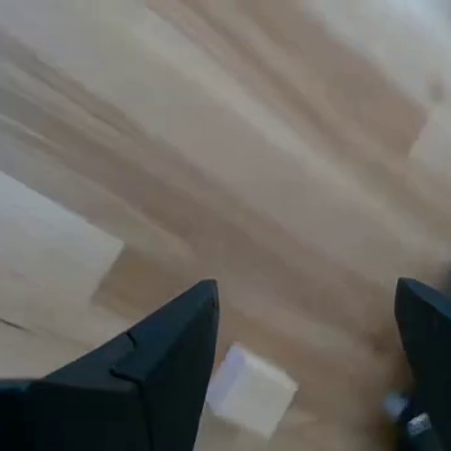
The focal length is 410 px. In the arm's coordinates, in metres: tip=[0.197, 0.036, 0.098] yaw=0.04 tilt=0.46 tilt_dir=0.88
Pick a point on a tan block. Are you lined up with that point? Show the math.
Tan block: pixel (249, 388)
Going straight down, the gripper lands at: (221, 254)
Gap right in the picture: about 0.016 m
Gap up in the picture: about -0.079 m
Picture right, in the arm's axes = (cos(yaw), sin(yaw)) = (cos(0.04), sin(0.04)) = (0.999, 0.040)
Picture up, in the arm's axes = (-sin(yaw), cos(yaw)) = (-0.040, 0.999)
Move = gap right * picture right + gap up * picture up = 0.016 * (0.999, 0.040) + (-0.079) * (-0.040, 0.999) = (0.019, -0.078) m
New position = tip + move = (0.197, 0.036) + (0.019, -0.078) = (0.216, -0.042) m
Length of the move = sqrt(0.019^2 + (-0.078)^2) = 0.080 m
Lined up (within 0.02 m)? 0.080 >= 0.02, so no
